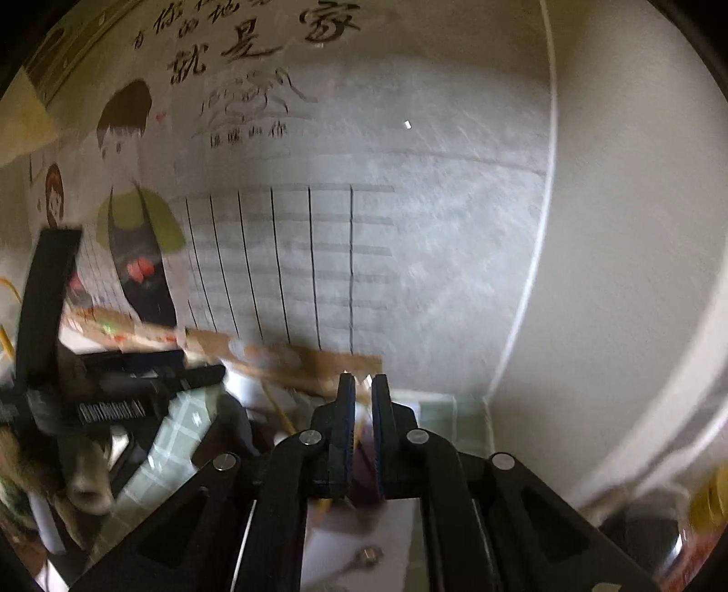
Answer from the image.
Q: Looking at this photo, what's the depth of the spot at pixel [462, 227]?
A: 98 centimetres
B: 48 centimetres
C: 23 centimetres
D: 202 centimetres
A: C
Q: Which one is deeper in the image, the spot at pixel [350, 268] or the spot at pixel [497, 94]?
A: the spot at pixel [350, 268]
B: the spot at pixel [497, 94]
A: A
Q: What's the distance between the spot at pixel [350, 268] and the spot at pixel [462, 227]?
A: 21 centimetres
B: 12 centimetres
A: B
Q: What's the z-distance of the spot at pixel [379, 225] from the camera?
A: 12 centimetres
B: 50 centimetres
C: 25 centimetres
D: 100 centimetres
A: C
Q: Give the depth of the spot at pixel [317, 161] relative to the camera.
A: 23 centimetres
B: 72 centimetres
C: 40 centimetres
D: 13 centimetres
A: A
